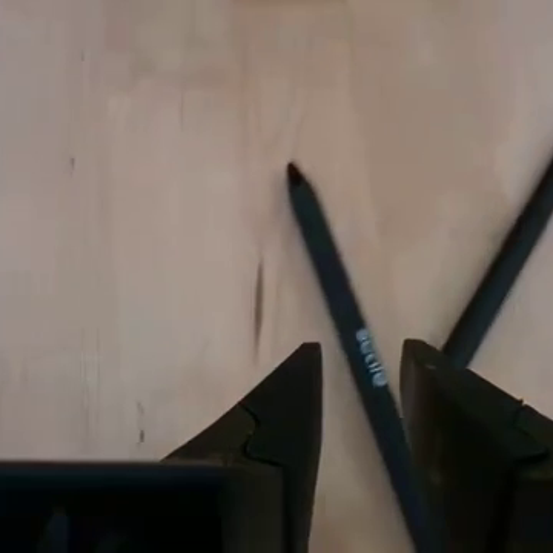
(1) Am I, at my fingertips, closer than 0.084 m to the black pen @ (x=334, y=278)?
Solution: yes
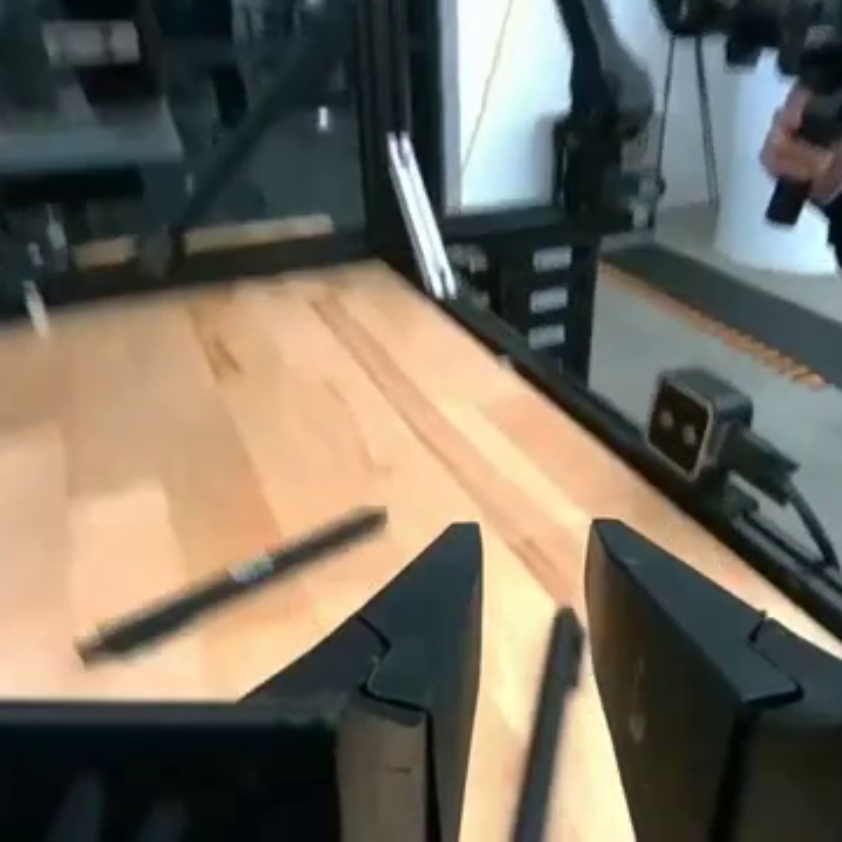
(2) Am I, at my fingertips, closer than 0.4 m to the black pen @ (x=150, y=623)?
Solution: yes
